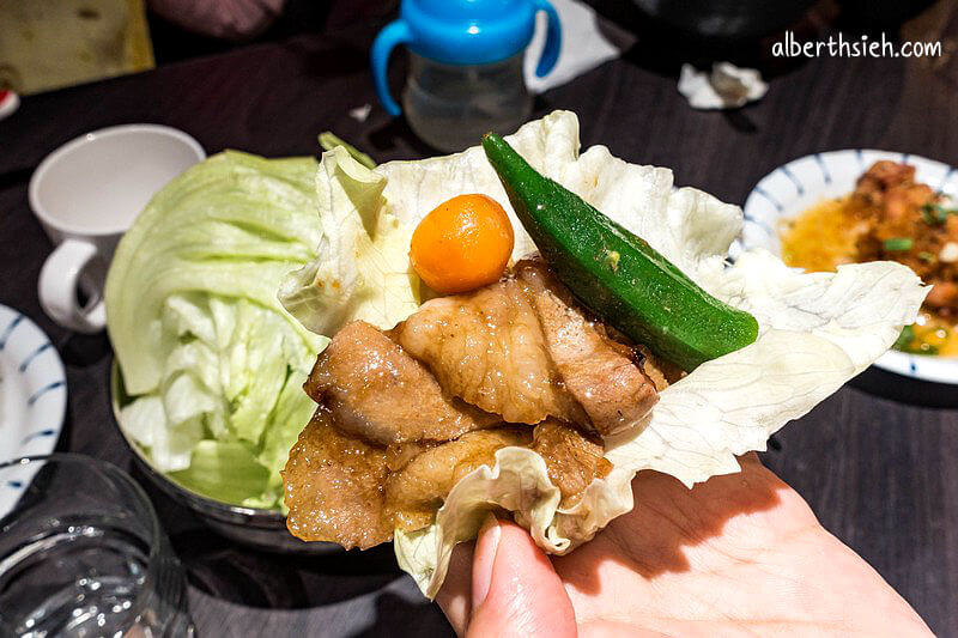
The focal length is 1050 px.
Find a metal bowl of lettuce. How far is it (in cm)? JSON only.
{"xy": [217, 341], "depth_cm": 40.1}
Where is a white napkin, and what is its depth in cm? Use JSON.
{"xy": [721, 86], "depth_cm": 60.2}
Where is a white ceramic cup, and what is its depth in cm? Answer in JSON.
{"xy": [98, 208], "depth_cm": 51.7}
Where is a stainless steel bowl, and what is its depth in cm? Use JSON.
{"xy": [220, 511], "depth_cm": 37.0}
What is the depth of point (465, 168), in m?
0.345
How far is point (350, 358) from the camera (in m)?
0.311
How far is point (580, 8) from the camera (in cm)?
65.0
